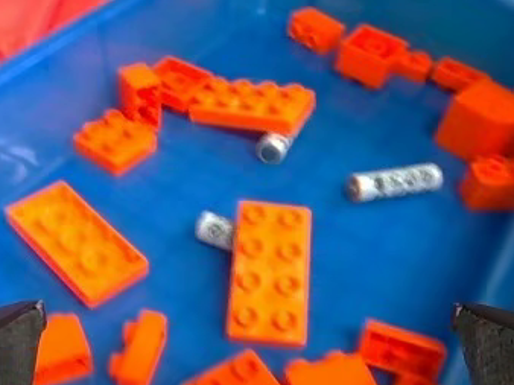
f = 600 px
Could a parallel gripper set to 0.7 inches close around the orange two-by-four brick at [70, 236]? Return JSON.
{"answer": false}
